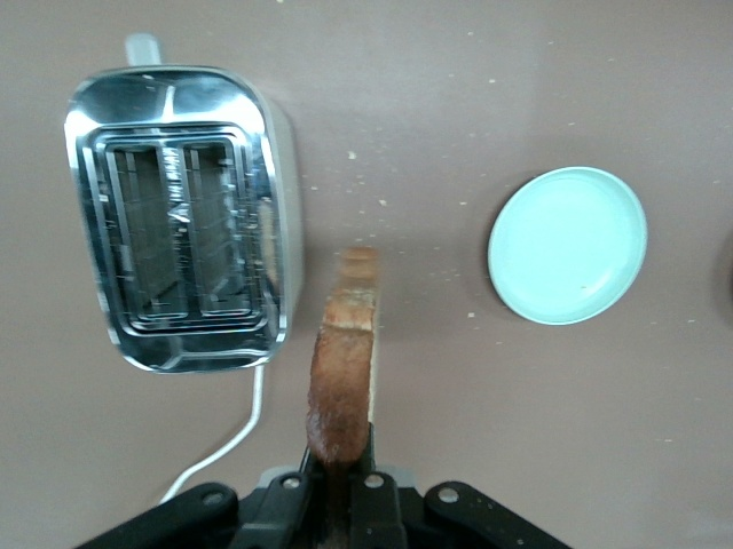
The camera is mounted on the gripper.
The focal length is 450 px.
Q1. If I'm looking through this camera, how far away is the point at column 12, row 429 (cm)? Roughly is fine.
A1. 58 centimetres.

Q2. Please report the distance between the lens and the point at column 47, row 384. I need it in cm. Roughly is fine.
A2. 57 centimetres.

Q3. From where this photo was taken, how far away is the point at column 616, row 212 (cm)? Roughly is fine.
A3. 55 centimetres.

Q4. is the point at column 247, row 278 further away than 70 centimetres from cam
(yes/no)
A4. No.

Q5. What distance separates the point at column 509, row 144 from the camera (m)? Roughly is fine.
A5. 0.53 metres.

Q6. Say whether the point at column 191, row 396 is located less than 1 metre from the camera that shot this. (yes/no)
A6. Yes.

